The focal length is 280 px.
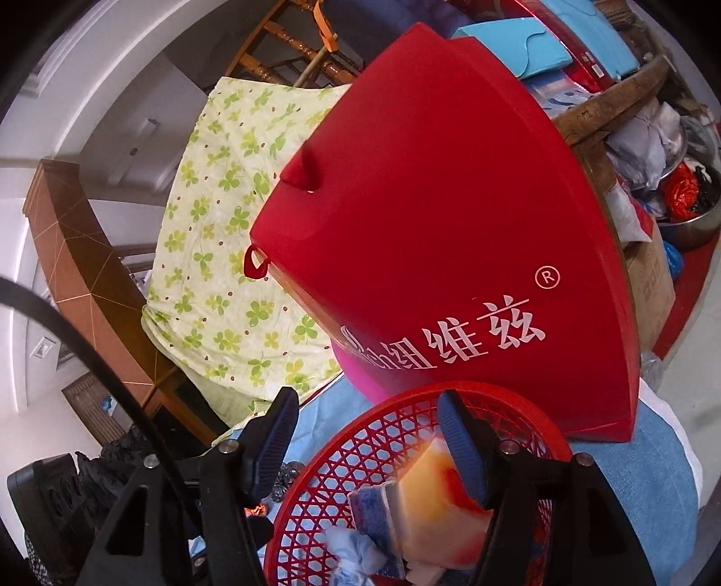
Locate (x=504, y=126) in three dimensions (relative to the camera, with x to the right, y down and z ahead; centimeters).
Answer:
(5.7, -7.8, 8.2)

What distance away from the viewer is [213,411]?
1.19 metres

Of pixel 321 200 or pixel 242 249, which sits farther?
pixel 242 249

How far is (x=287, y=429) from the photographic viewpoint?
0.334 ft

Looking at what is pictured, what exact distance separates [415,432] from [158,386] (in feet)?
4.03

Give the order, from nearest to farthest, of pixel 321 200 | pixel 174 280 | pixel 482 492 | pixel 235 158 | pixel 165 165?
1. pixel 482 492
2. pixel 321 200
3. pixel 235 158
4. pixel 174 280
5. pixel 165 165

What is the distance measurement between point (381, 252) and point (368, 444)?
181 mm

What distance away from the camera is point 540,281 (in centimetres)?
11.9

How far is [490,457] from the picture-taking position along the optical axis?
72 mm

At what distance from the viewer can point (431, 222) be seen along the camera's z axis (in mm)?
129

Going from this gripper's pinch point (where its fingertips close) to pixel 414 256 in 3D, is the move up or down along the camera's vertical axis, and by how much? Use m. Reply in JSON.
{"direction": "up", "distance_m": 0.070}

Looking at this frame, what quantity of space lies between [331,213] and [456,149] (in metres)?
0.08

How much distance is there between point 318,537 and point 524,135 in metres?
0.32

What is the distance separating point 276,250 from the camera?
0.651 ft

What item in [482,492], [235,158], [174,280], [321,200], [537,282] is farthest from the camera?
[174,280]

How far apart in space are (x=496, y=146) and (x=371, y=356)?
206 mm

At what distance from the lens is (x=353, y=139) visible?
4.51 inches

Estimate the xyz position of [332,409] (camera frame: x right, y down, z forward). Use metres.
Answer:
(-0.080, 0.224, 0.657)

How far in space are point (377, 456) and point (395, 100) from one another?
0.28m

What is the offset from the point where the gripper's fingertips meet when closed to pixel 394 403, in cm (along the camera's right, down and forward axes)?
(2.5, 3.9, 10.8)

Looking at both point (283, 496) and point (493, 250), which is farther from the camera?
point (283, 496)

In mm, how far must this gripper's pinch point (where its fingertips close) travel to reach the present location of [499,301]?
86

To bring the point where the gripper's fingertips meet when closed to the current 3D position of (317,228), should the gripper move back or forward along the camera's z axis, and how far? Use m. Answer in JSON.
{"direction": "forward", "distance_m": 0.035}

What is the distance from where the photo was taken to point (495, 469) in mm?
68

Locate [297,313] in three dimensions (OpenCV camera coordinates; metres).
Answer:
(-0.260, -0.020, 1.044)

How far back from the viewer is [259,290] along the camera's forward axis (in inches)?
41.65

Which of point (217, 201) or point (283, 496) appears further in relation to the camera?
point (217, 201)
